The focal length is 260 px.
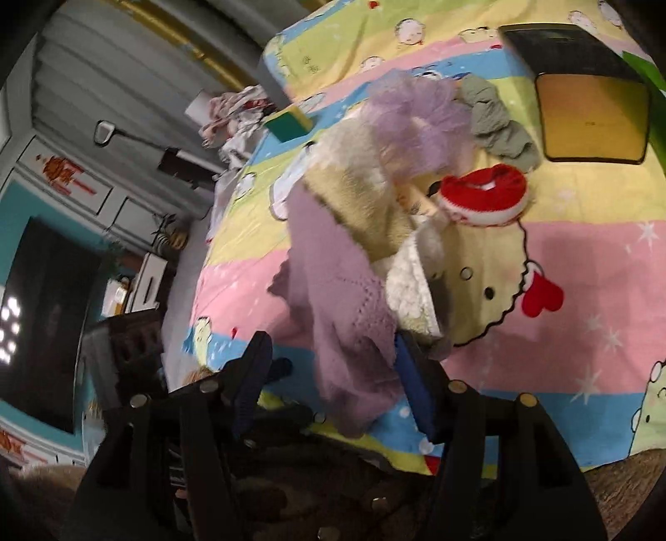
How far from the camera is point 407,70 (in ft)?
1.114

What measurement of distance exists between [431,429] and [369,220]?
132 millimetres

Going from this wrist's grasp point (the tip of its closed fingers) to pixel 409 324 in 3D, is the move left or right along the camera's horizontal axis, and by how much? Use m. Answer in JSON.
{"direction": "right", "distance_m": 0.036}

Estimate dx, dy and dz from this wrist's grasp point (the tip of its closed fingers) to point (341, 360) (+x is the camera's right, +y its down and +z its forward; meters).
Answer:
(0.003, 0.012, 0.007)

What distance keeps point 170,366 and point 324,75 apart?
6.175 feet

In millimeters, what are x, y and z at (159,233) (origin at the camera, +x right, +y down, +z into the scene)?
(-1660, -369, 2000)

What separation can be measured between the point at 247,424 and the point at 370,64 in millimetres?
678

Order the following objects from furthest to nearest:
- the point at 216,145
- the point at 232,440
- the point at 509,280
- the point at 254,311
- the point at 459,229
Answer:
the point at 216,145
the point at 254,311
the point at 459,229
the point at 509,280
the point at 232,440

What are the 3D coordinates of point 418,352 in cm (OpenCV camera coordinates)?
(3.3, 3.2, 9.4)

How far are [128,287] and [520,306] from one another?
2.396 metres

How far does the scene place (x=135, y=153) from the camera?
1328 millimetres

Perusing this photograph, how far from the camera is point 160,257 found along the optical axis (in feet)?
6.150

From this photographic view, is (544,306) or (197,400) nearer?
(197,400)

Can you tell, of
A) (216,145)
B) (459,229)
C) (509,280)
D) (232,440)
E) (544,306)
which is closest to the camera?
(232,440)

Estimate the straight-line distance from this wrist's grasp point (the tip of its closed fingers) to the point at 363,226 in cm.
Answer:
7.9

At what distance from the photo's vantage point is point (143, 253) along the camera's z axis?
1.854 meters

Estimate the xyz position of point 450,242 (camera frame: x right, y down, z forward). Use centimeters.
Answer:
(9.3, -2.4, 19.0)

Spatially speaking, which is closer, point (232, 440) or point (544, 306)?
point (232, 440)

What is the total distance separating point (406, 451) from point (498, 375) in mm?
79

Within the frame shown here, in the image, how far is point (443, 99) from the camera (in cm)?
17.1

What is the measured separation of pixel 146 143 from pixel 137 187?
41.23 inches

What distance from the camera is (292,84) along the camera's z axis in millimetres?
558

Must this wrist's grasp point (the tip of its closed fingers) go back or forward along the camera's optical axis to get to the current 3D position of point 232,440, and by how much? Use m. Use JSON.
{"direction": "back", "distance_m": 0.066}

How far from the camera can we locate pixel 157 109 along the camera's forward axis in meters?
1.033

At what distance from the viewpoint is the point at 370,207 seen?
0.547ft

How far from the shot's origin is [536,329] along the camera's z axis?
0.123 meters

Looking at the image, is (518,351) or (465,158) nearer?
(518,351)
